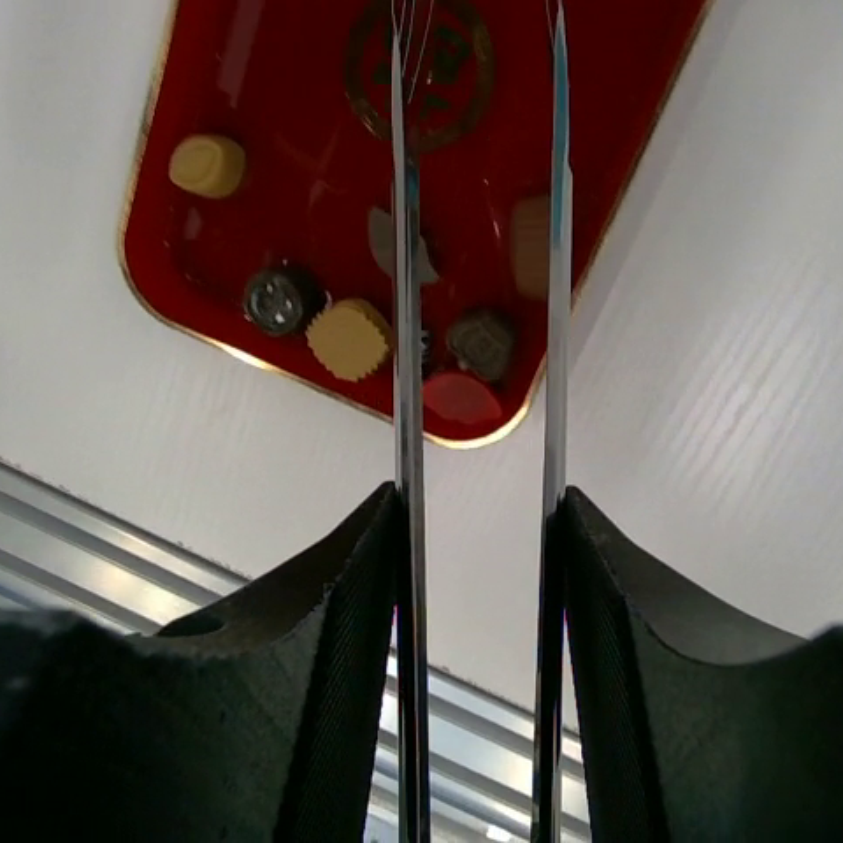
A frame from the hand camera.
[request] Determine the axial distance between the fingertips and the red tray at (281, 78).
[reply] About 17.3 centimeters
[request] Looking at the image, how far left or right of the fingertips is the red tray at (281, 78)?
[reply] 7.5 centimeters to the left
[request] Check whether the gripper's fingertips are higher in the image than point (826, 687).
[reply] Yes
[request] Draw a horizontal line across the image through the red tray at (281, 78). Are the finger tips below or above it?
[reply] Below
